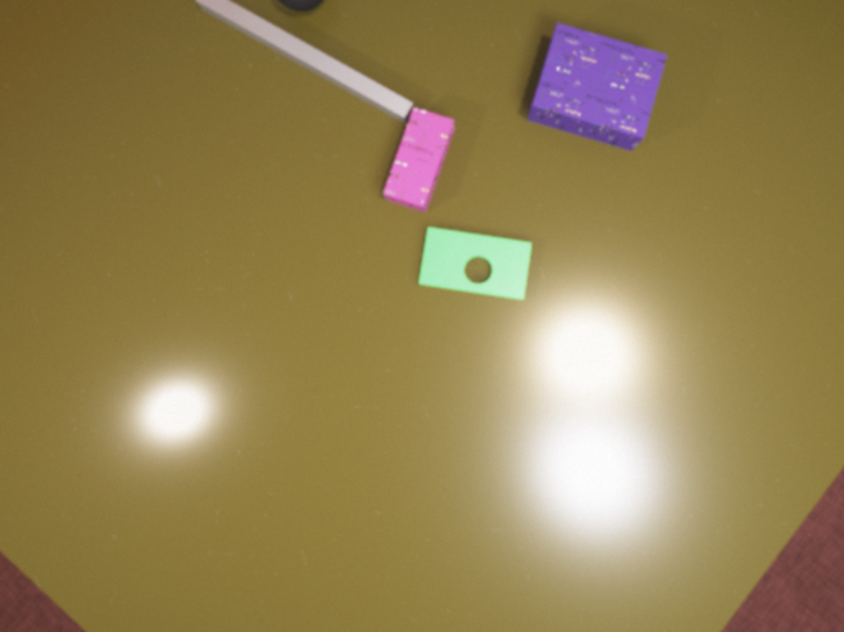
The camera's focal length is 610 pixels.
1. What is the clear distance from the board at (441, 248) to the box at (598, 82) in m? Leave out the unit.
0.122
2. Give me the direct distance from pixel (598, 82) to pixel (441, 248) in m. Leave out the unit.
0.219
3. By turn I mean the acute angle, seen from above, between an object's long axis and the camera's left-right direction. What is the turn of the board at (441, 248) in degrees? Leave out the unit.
9
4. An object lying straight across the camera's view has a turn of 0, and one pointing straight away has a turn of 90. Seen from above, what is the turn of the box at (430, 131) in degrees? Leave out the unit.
71
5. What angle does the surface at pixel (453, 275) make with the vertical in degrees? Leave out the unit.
90
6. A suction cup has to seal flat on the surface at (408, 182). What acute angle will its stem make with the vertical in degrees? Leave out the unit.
0
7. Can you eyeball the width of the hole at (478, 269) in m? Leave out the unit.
0.028
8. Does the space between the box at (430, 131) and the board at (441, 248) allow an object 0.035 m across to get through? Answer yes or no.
no
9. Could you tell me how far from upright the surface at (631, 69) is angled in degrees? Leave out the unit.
90
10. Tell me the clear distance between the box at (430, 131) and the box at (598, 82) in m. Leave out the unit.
0.075
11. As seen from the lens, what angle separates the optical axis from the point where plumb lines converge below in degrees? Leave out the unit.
4
